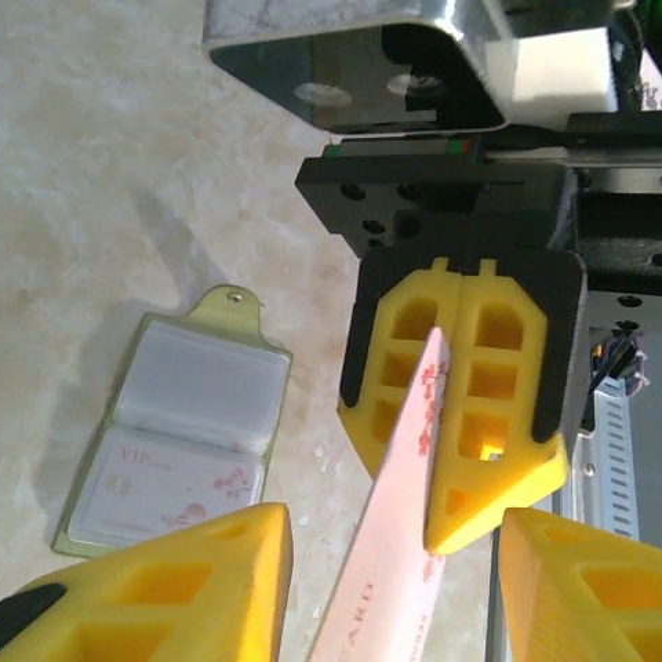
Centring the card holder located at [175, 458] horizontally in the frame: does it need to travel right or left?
right
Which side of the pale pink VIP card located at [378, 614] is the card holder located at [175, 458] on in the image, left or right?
left
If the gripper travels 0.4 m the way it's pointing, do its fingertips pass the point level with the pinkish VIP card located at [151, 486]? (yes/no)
Yes
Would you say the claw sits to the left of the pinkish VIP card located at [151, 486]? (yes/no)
No
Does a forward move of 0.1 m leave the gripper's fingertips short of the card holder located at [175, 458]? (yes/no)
Yes
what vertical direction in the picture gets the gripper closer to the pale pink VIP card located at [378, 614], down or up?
down
